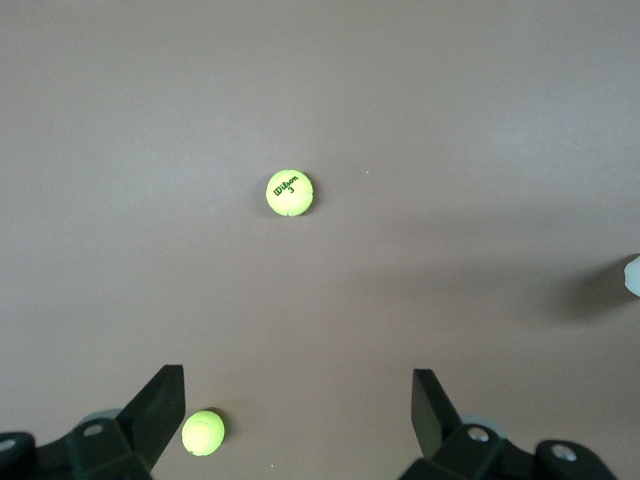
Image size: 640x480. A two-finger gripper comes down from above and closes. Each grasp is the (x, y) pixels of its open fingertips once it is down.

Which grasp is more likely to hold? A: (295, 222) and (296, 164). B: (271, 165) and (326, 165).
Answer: A

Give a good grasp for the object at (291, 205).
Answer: [[288, 164], [291, 222]]

